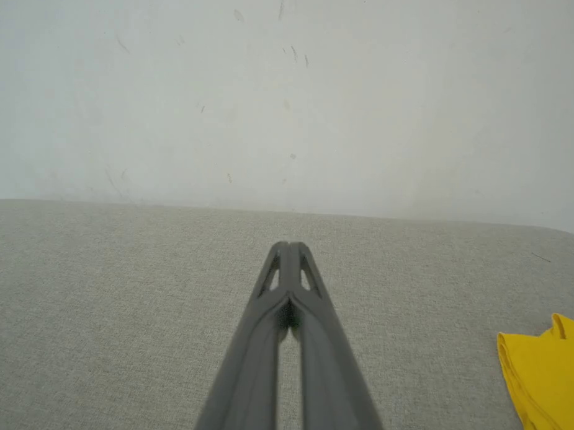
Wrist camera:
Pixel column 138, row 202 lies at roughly 670 mm from the camera.
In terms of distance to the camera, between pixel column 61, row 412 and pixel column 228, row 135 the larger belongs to pixel column 228, row 135.
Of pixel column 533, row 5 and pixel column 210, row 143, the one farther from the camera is pixel column 210, row 143.
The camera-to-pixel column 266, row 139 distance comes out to 535 mm.
